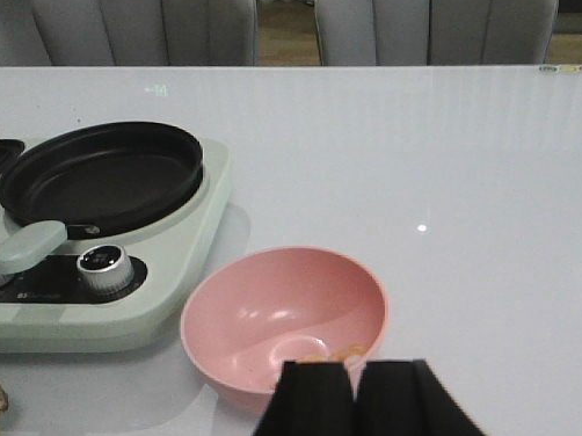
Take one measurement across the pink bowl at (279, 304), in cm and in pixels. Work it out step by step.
Actual span: about 13.0 cm
Opposite edges: (188, 354), (383, 292)
Span in the image = sqrt((383 - 188)^2 + (354 - 292)^2) = 205 px
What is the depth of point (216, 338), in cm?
38.7
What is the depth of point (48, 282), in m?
0.40
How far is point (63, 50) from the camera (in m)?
1.25
